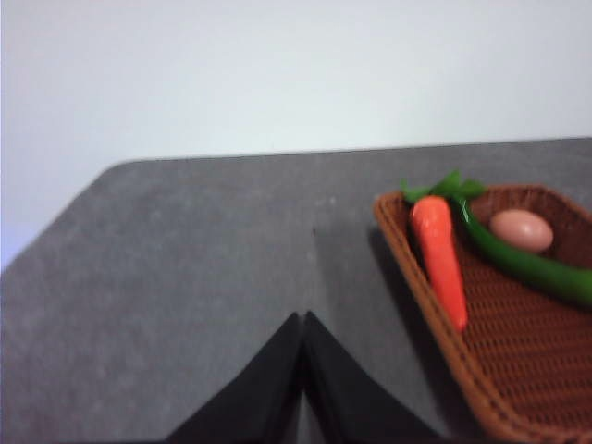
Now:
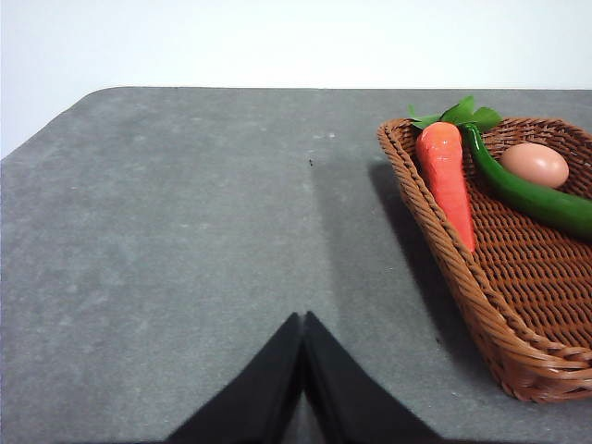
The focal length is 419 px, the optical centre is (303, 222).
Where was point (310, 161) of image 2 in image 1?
[313, 229]
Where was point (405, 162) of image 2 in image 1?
[398, 238]
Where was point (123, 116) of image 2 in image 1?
[139, 191]
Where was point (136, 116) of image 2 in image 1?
[151, 190]
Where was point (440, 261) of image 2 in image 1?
[433, 338]
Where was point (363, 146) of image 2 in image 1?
[363, 211]
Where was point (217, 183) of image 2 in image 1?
[228, 257]
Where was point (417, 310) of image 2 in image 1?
[417, 381]
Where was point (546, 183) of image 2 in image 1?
[531, 249]
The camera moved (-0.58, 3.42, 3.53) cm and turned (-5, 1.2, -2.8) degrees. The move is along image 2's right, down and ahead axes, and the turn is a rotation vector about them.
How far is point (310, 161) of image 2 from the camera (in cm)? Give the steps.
Same point in image 1: (313, 229)
Lens distortion: small
Without the rotation = (313, 229) rotated by (5, -1.2, 2.8) degrees = (305, 193)
Disparity in y = 193 − 161 = 32 px
Pixels from centre = 193 − 222 = -29 px
Depth = (focal length × move down − pixels from centre × move ahead) / disparity = (419 × 3.42 − (-29) × 3.53) / 32 = (1432.98 − (-102.37)) / 32 = 1535.35 / 32 = 48.0 cm
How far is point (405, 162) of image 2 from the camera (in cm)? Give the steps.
Same point in image 1: (398, 238)
Lens distortion: small
Without the rotation = (398, 238) rotated by (5, -1.2, 2.8) degrees = (389, 206)
Disparity in y = 206 − 162 = 44 px
Pixels from centre = 206 − 222 = -16 px
Depth = (focal length × move down − pixels from centre × move ahead) / disparity = (419 × 3.42 − (-16) × 3.53) / 44 = (1432.98 − (-56.48)) / 44 = 1489.46 / 44 = 33.9 cm
